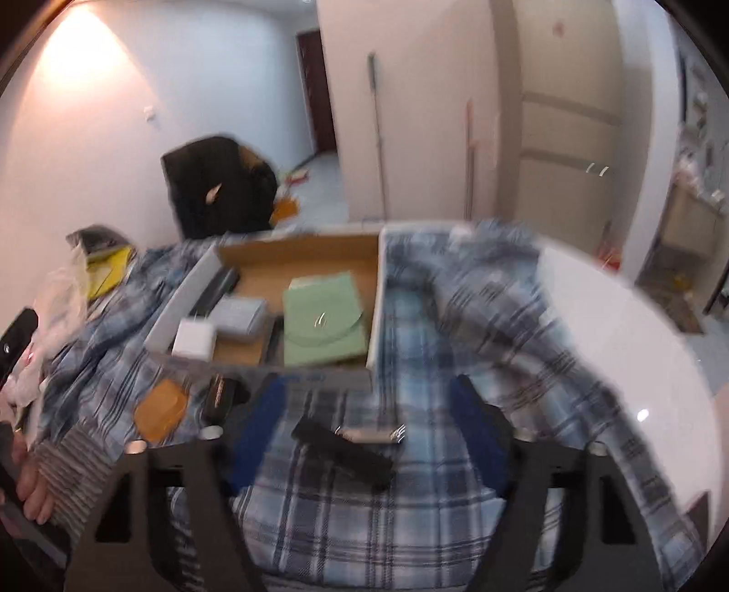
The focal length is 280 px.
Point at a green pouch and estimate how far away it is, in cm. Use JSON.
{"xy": [322, 313], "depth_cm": 25.1}
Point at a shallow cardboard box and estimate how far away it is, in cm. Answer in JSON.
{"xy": [269, 264], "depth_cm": 36.1}
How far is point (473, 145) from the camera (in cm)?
117.3
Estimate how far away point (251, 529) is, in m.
0.136
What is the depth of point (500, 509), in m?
0.134
